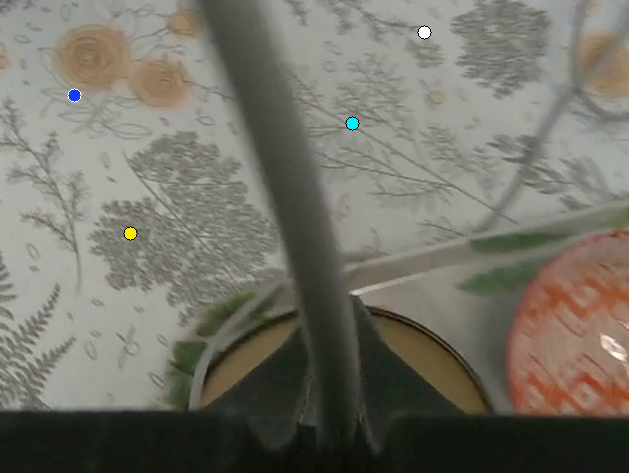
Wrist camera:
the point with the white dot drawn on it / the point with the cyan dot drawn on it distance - 6.9 centimetres
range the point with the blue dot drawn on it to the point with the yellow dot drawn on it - 8.3 centimetres
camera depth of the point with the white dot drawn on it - 33.9 centimetres
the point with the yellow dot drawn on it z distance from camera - 31.7 centimetres
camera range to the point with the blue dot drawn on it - 33.0 centimetres
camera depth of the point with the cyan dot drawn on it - 32.9 centimetres
